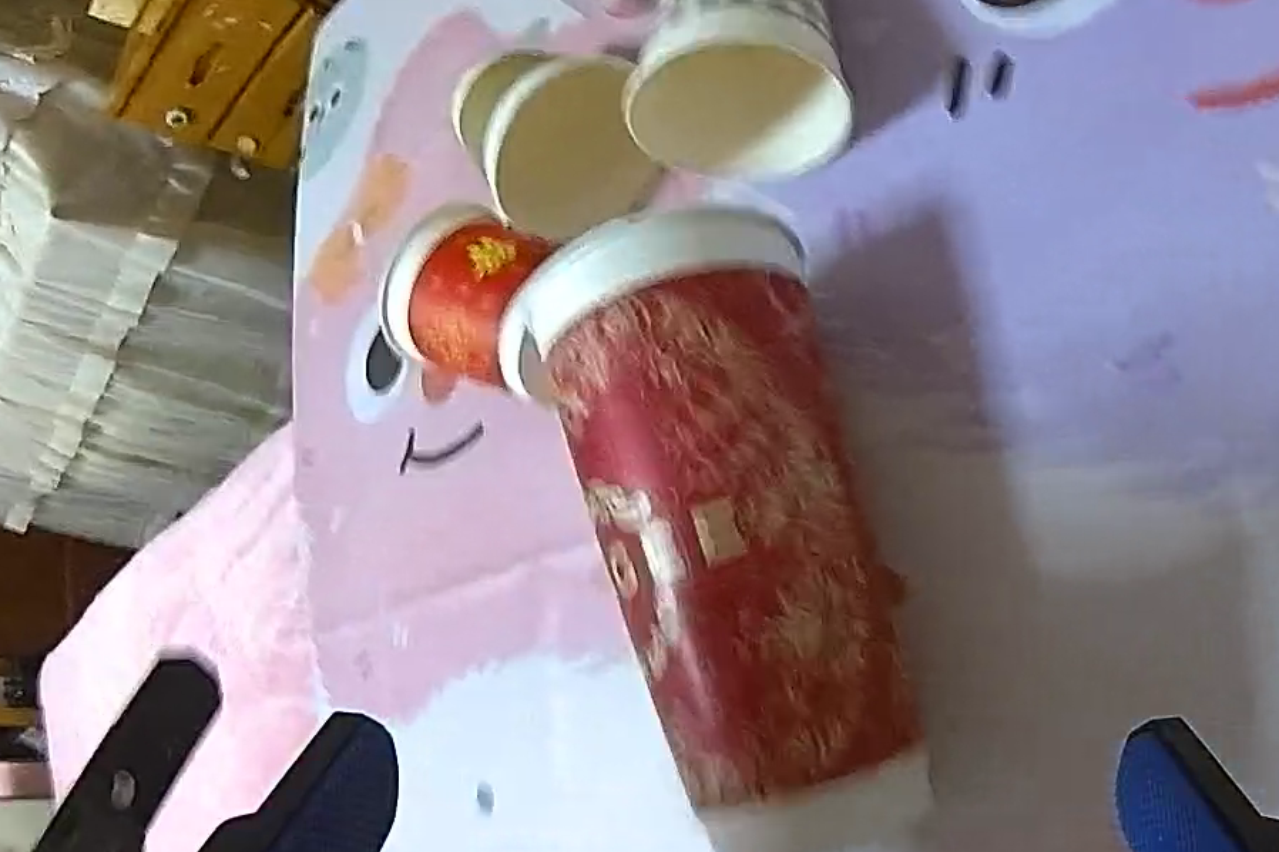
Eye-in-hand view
Suppose the image is rotated so its left edge becomes the top edge. Would the tall red paper cup at (667, 326) be above or below the small red cup at (453, 281)?
Below
If the camera were pointing due north, would the tall red paper cup at (667, 326) be east or west of the small red cup at (453, 281)?
East
